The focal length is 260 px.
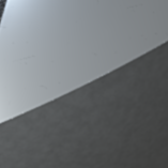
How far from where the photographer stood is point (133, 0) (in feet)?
1.401

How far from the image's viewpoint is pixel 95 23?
418mm

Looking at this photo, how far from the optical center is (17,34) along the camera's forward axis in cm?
37.2

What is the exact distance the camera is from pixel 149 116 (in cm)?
172.1

